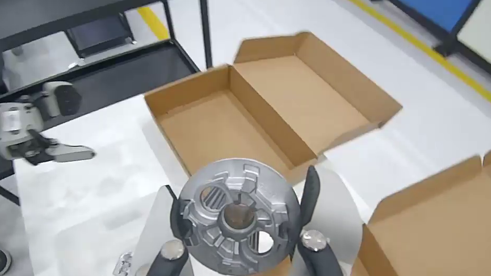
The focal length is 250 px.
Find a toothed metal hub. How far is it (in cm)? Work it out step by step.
Position in the image: (240, 208)
Edge pixels: (239, 159), (239, 275)
Span in the image = 275 − 159 = 116 px
Actual span ≈ 5.3 cm
Distance from the camera = focal length × actual span / span in the image = 250 × 5.3 / 116 = 11.4 cm
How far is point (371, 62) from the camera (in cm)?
149.0
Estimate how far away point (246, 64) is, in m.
0.598
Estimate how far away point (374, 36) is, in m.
1.630
